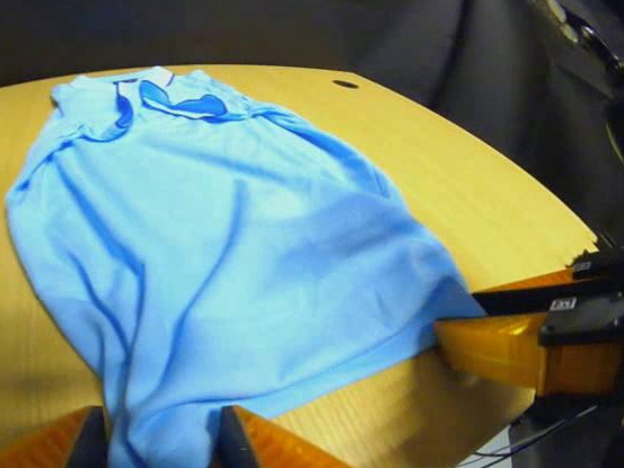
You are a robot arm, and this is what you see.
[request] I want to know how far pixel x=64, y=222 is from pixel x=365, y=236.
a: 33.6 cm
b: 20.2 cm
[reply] b
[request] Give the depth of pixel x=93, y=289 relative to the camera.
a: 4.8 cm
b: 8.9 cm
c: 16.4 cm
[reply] c
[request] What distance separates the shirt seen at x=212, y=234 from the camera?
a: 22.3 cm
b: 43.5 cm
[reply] a
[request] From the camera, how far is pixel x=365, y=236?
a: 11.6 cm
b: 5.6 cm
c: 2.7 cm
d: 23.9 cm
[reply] d
